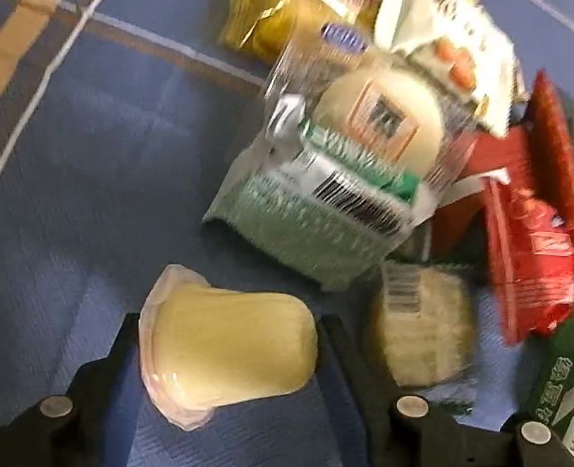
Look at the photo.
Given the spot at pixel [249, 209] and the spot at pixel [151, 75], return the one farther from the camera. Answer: spot at pixel [151, 75]
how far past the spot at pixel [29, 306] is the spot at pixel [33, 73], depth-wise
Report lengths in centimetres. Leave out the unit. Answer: 2.4
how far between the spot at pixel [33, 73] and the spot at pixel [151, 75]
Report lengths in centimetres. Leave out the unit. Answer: 6.1
